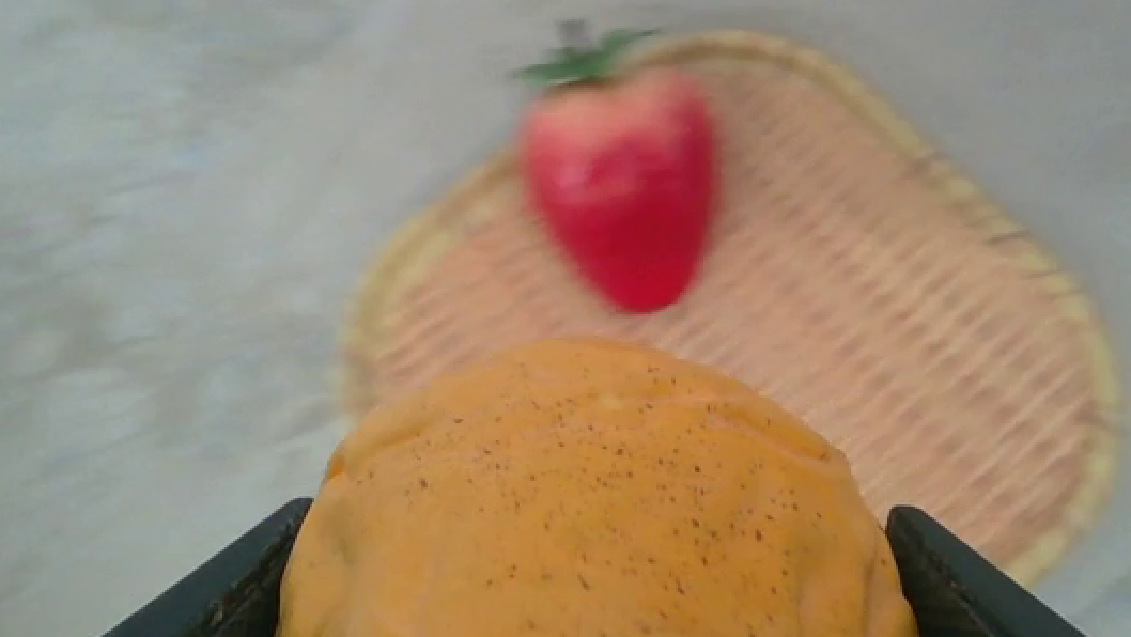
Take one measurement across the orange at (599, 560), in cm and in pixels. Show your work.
Physical size ≈ 5.8 cm
Opposite edges: (289, 560), (892, 560)
Size in the image = 892 - 289 = 603 px
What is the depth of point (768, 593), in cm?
6.9
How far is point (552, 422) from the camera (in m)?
0.080
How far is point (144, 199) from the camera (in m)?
0.323
